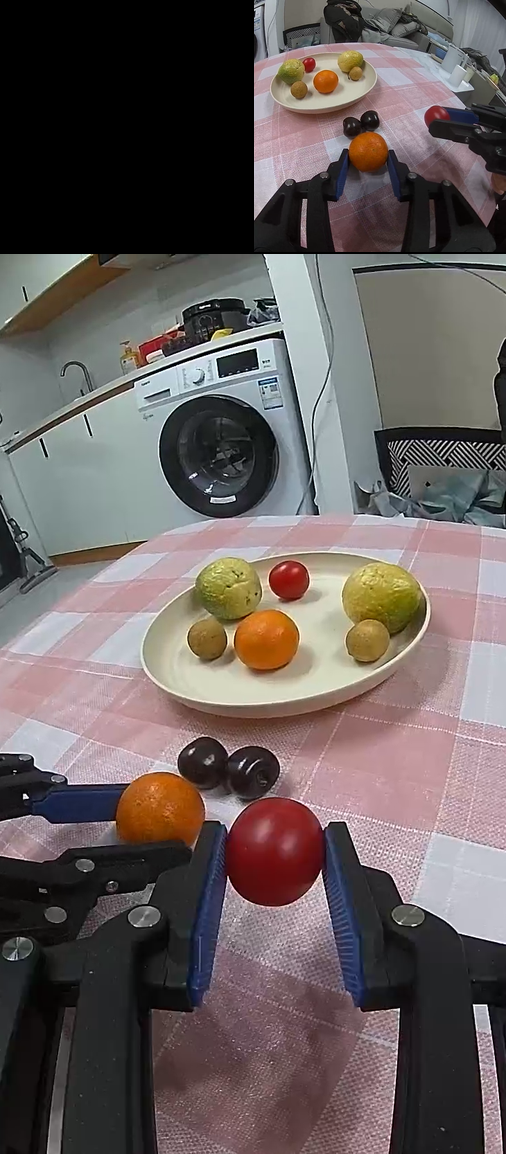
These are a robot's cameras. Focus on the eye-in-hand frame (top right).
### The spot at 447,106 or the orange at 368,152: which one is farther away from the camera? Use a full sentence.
When the spot at 447,106 and the orange at 368,152 are compared by camera distance, the farther is the spot at 447,106.

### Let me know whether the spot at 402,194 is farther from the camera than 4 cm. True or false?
True.

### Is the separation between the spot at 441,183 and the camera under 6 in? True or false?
True.

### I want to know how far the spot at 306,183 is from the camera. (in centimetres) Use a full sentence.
The camera is separated from the spot at 306,183 by 6.8 cm.

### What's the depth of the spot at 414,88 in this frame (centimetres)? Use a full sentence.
The camera is separated from the spot at 414,88 by 29.1 cm.

